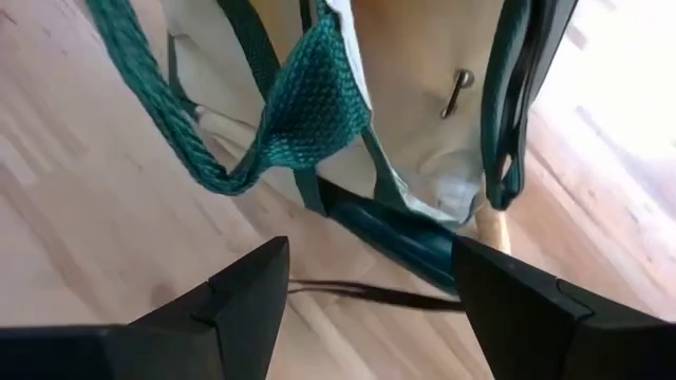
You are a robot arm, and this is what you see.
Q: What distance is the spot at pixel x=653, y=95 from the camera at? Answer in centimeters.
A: 25.6
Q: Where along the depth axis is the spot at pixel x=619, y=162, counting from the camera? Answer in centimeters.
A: 24.3
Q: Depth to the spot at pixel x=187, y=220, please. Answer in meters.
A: 0.208
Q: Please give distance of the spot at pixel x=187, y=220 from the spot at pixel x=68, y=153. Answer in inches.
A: 3.4
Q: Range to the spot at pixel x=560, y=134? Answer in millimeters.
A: 243
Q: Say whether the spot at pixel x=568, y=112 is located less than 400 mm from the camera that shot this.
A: yes
